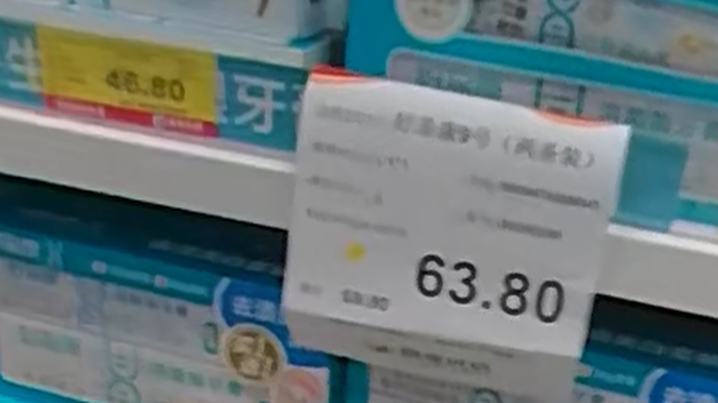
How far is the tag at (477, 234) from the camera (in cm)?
44.5
